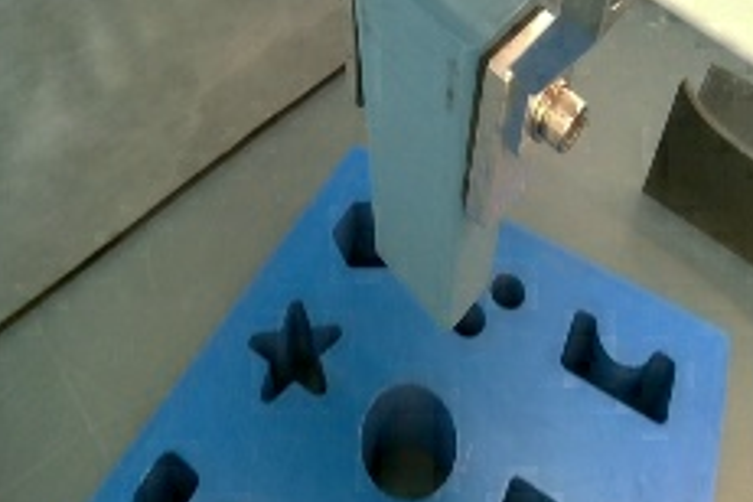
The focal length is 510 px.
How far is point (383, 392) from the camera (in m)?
0.24
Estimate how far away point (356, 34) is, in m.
0.14
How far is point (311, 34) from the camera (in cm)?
44.3
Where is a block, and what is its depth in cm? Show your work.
Location: (526, 474)
Endpoints: (167, 399), (722, 399)
Size in the image = 722 - 167 = 555 px
Actual size ≈ 26.1 cm
Depth = focal length · actual size / size in the image = 510 · 26.1 / 555 = 24.0 cm
